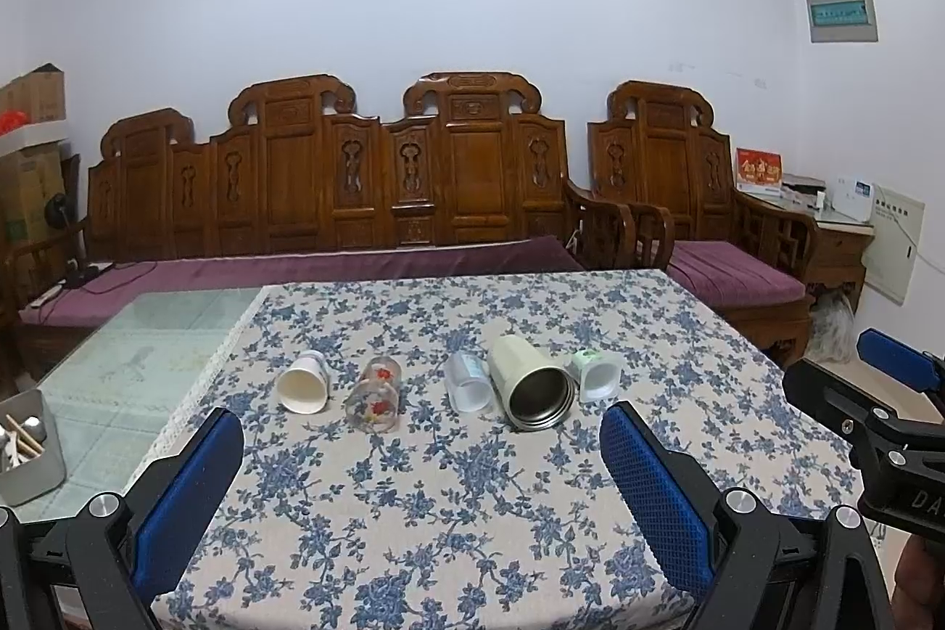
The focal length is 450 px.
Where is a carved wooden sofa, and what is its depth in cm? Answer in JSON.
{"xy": [352, 197], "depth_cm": 164.4}
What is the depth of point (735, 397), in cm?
53.8
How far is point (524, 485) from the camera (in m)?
0.451
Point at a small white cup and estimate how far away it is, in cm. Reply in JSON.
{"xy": [598, 373], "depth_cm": 57.5}
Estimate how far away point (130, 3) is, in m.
1.408
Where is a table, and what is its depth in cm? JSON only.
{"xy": [149, 350], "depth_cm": 75.6}
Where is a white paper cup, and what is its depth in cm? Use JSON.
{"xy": [302, 386], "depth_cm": 57.7}
